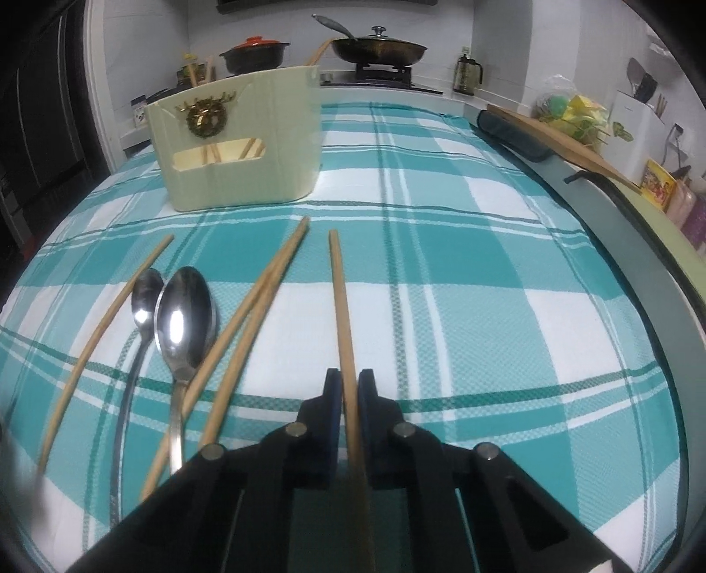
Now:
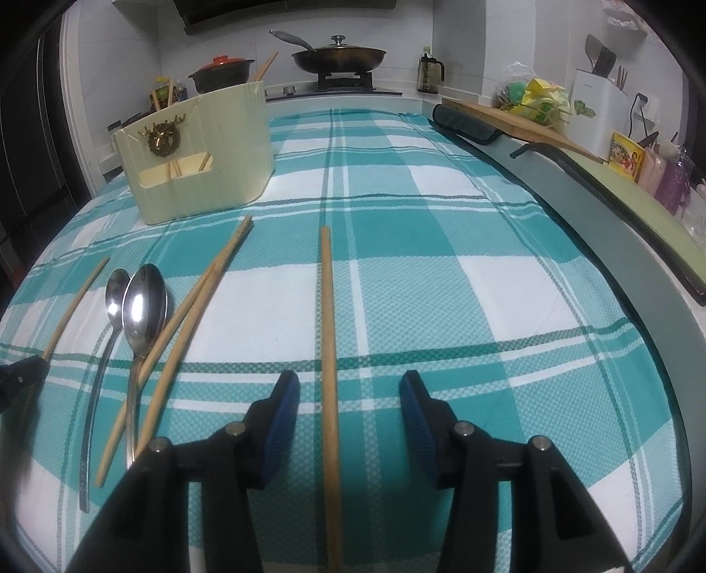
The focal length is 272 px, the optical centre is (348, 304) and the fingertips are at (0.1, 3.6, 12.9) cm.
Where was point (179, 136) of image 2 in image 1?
[226, 117]
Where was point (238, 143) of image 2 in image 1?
[294, 132]
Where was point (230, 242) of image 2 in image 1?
[286, 247]
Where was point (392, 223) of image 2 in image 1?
[459, 244]
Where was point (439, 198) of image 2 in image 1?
[499, 218]
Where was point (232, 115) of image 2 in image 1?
[289, 99]
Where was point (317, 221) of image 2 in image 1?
[381, 232]
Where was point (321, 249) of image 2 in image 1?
[392, 267]
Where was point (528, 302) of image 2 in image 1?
[583, 343]
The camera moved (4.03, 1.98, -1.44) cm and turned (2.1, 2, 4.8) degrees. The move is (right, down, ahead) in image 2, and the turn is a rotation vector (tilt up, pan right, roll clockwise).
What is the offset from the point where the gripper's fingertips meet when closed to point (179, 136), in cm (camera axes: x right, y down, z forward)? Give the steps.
In image 1: (226, 117)
Lens distortion: too large to triangulate
Estimated depth ≈ 17.7 cm
Right of the camera ≈ -15.5 cm
Down from the camera ≈ -15.4 cm
From the fingertips = (right, down, depth) - fingertips = (-15.5, -15.4, 17.7) - (0.1, 3.6, 12.9) = (-15.6, -19.0, 4.8) cm
Would the fingertips close on that exact spot? no
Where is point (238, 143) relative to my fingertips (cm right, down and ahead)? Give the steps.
In image 1: (294, 132)
Lens distortion: too large to triangulate
Estimated depth ≈ 20.4 cm
Right of the camera ≈ -10.1 cm
Down from the camera ≈ -14.9 cm
From the fingertips = (right, down, depth) - fingertips = (-10.1, -14.9, 20.4) - (0.1, 3.6, 12.9) = (-10.2, -18.5, 7.5) cm
Would the fingertips close on that exact spot? no
